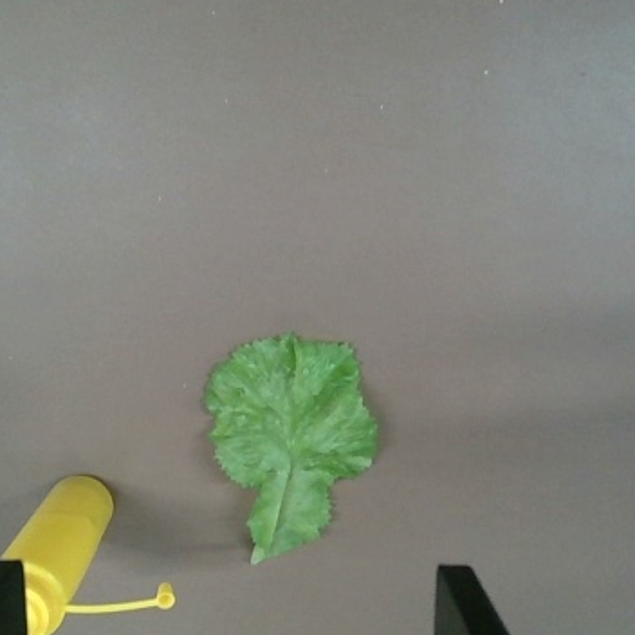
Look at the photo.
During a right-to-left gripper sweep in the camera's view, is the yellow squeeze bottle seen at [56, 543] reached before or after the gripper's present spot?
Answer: after
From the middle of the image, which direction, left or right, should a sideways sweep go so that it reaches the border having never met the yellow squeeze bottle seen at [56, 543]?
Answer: right
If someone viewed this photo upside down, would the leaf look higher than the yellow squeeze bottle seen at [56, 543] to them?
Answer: no
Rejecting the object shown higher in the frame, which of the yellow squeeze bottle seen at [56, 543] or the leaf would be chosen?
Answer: the yellow squeeze bottle
